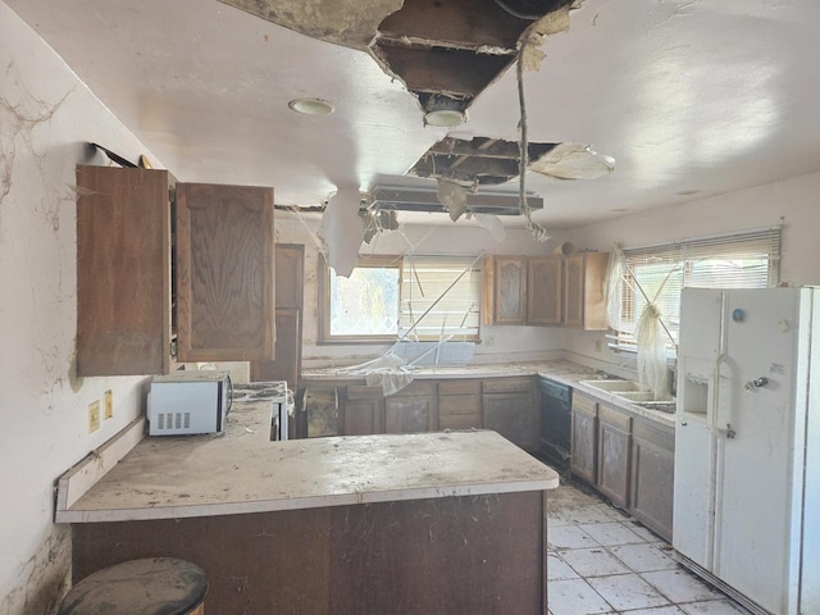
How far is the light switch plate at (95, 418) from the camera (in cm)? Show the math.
Edges: (94, 401), (94, 432)
Physical size ≈ 11.2 cm
Apparent size = 432 - 401 = 31 px
Focal length ≈ 500 px
Depth = focal length · physical size / apparent size = 500 · 11.2 / 31 = 180.6 cm
